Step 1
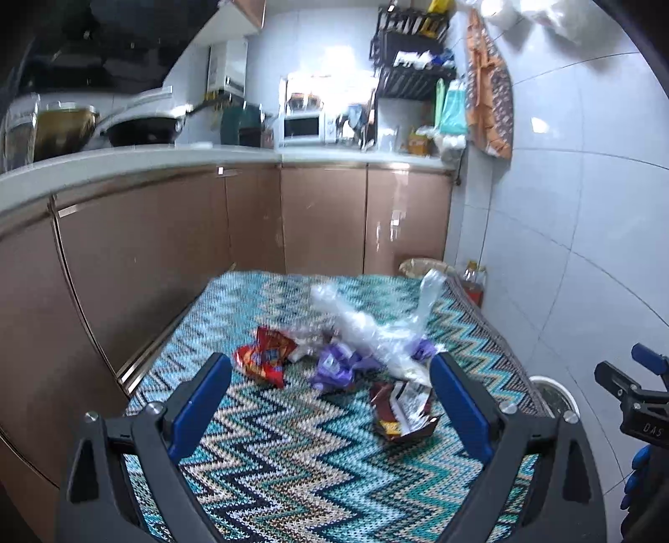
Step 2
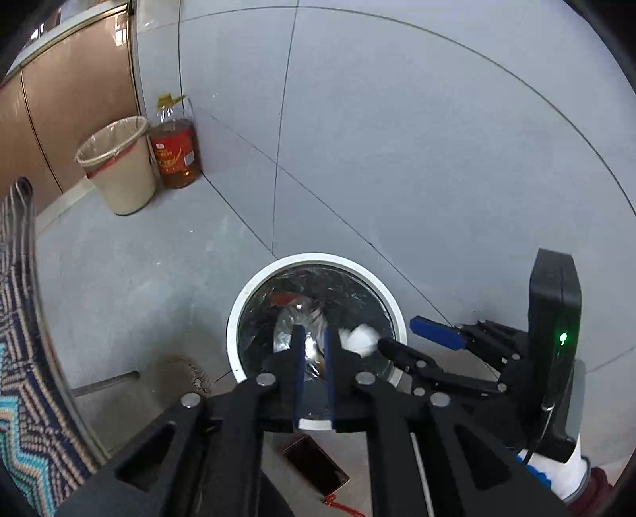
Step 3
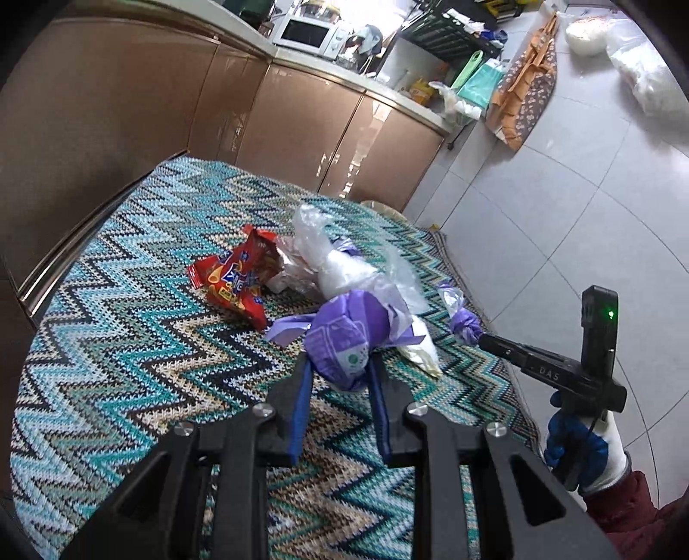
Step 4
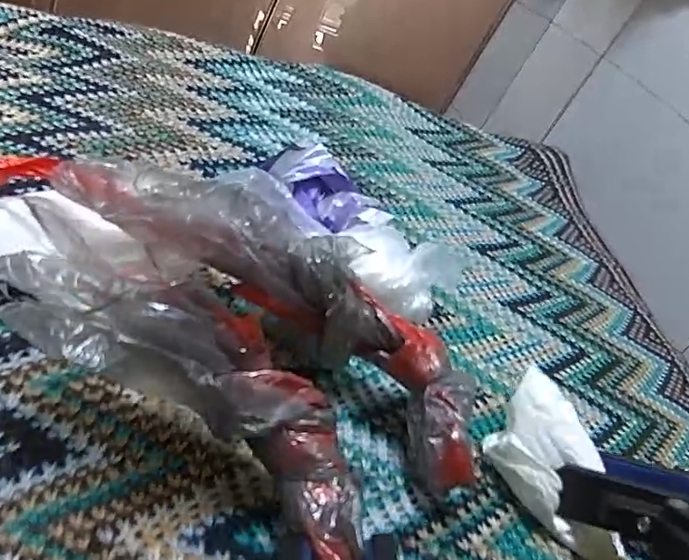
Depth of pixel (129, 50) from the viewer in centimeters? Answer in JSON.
{"result_cm": 30.9}
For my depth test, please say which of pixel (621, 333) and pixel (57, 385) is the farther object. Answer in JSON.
{"result": "pixel (621, 333)"}
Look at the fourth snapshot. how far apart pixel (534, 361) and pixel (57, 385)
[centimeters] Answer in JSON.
{"result_cm": 20.1}
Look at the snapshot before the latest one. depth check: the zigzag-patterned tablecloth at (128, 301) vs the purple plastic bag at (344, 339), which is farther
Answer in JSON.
{"result": "zigzag-patterned tablecloth"}
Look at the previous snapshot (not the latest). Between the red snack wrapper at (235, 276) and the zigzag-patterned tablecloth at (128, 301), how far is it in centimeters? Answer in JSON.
{"result_cm": 10.2}
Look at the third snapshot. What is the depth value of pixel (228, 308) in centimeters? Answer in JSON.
{"result_cm": 21.6}
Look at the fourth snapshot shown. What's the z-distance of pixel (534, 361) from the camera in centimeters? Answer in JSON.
{"result_cm": 24.7}
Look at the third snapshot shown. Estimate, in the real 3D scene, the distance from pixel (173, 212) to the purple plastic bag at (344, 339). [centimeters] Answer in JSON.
{"result_cm": 29.2}
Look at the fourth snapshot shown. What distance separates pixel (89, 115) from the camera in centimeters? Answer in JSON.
{"result_cm": 24.4}
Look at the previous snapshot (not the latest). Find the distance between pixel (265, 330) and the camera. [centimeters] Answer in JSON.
{"result_cm": 22.0}
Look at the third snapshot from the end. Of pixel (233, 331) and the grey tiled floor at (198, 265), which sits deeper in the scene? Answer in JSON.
{"result": "grey tiled floor at (198, 265)"}
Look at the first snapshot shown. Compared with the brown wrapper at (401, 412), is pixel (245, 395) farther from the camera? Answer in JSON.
{"result": true}
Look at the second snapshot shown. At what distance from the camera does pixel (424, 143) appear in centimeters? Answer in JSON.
{"result_cm": 21.0}
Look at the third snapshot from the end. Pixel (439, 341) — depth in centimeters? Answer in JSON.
{"result_cm": 18.8}
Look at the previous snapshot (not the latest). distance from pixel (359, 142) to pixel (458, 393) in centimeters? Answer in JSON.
{"result_cm": 116.1}
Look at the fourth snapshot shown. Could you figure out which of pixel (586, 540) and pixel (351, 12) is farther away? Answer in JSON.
{"result": "pixel (351, 12)"}
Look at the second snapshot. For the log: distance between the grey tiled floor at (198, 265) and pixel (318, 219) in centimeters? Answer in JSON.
{"result_cm": 39.2}
